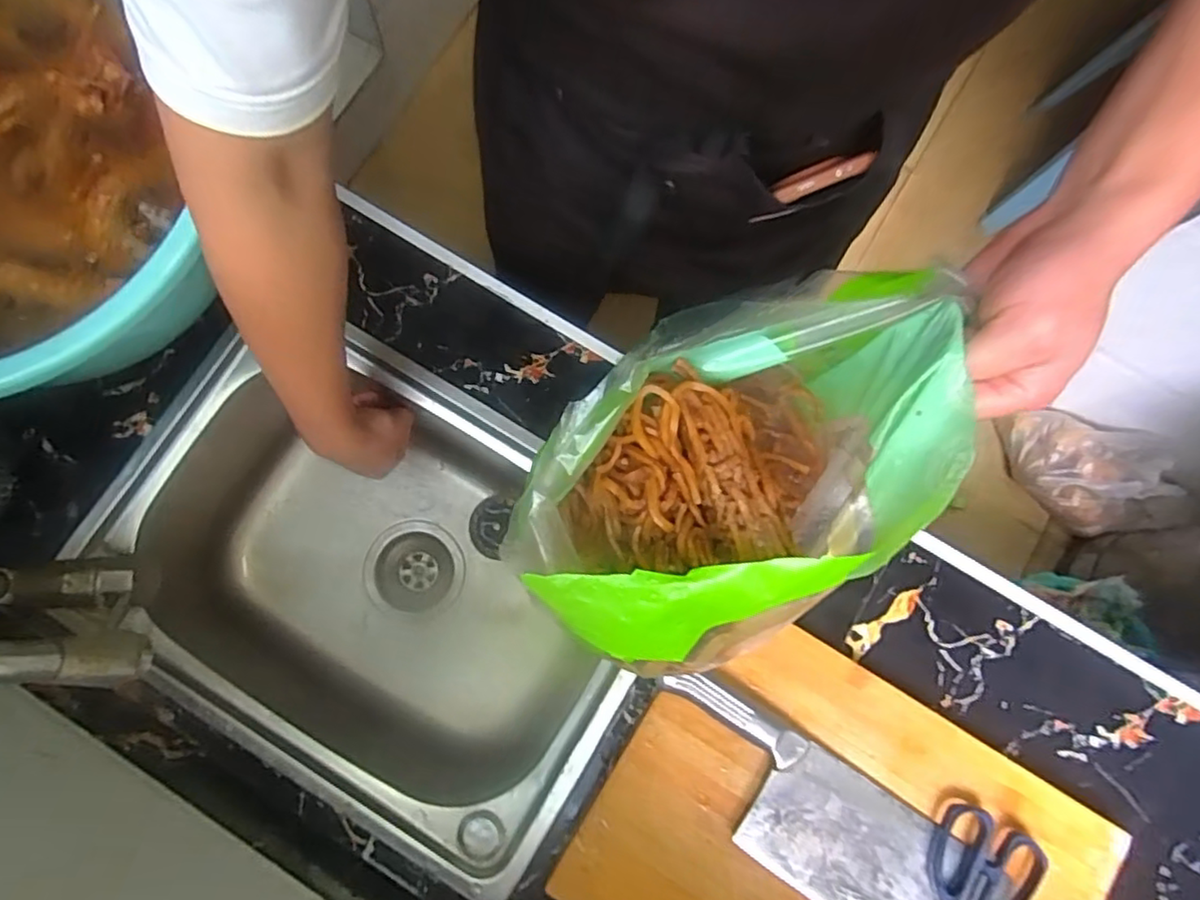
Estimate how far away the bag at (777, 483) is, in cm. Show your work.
Opposite edges: (506, 564), (961, 287)
Physical span ≈ 31.5 cm
Span in the image = √((961 - 506)² + (564 - 287)²) = 533 px
Focal length ≈ 650 px
Depth = focal length × physical span / span in the image = 650 × 31.5 / 533 = 38.4 cm
